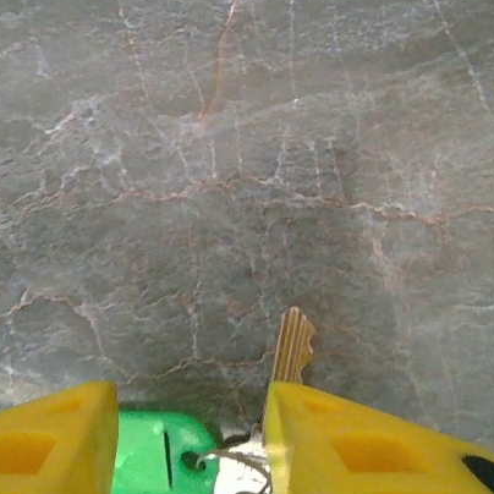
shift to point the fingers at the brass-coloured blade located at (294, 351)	2 cm to the right, 0 cm up
